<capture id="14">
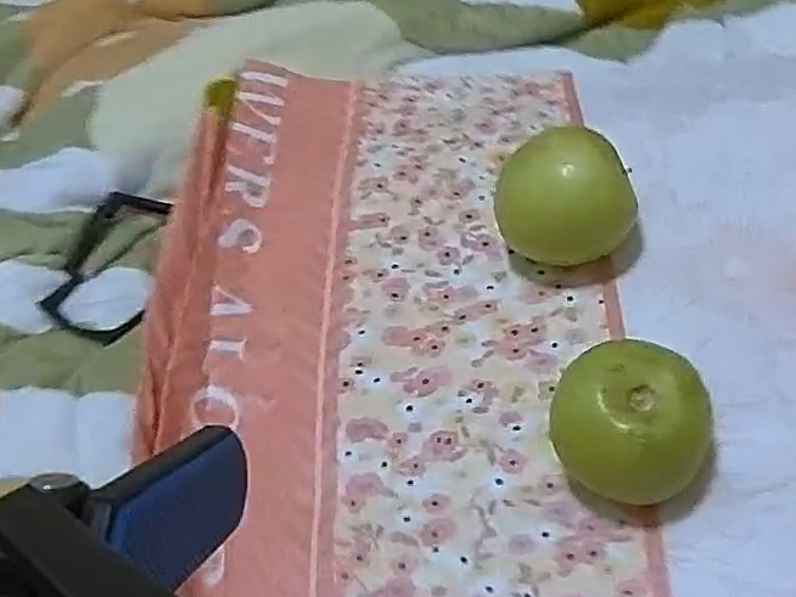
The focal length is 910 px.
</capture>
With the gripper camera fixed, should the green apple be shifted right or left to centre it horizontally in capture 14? left
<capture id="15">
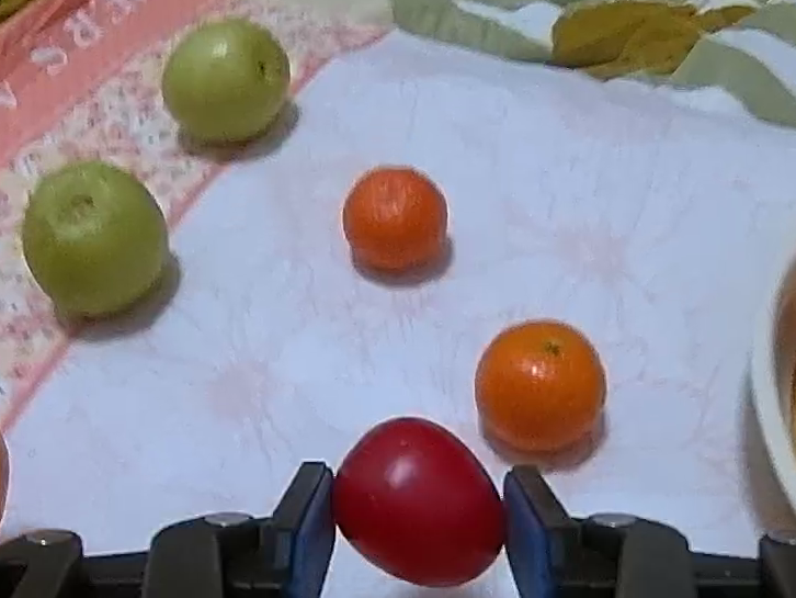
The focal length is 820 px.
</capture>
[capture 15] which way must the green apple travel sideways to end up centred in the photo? right
